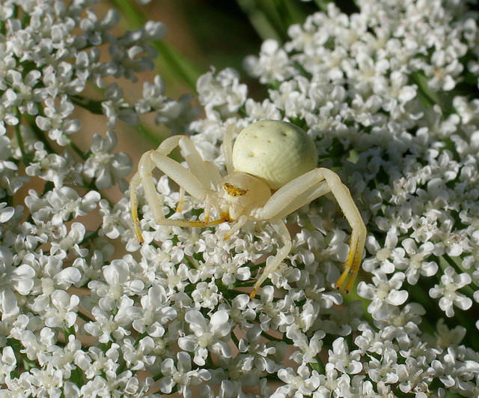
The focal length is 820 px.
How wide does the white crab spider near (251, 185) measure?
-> 16 mm.
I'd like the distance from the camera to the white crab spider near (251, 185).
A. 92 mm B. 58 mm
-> B. 58 mm
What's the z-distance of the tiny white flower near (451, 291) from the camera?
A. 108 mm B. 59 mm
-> B. 59 mm
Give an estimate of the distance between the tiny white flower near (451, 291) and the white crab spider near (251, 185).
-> 16 mm.
